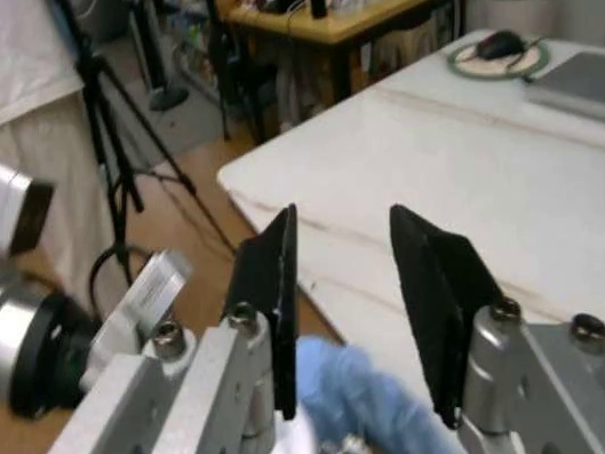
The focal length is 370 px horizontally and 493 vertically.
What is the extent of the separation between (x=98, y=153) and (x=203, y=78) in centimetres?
272.5

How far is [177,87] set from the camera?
382.8cm

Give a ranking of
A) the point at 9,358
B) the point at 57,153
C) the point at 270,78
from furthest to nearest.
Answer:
the point at 270,78 → the point at 57,153 → the point at 9,358

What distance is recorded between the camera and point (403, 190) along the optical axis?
0.574 meters

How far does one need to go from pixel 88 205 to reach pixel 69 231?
79 millimetres

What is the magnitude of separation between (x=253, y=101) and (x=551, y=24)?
184.1 cm

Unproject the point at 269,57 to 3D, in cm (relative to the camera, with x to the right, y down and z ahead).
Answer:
(-21.6, -82.0, 239.6)

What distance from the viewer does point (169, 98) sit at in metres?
3.655

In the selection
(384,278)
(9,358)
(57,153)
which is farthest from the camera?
(57,153)

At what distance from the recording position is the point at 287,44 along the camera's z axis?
166.6 centimetres

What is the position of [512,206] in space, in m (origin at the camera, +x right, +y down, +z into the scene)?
(0.287, -0.021, 0.498)

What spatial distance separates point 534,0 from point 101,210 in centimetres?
229.4

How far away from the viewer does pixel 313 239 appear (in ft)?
1.769

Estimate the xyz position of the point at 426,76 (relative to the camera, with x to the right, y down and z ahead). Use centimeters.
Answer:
(28.6, -26.2, 85.3)

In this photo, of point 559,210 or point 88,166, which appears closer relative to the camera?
point 559,210

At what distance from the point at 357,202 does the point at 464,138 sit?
0.224m

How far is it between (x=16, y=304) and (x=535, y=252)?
1.674ft

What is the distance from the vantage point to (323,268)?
49.5cm

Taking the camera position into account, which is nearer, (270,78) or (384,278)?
(384,278)

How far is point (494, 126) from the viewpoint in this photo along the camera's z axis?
0.647m

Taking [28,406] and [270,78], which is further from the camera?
[270,78]

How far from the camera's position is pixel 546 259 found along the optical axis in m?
0.426

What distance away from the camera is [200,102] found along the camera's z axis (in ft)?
11.633
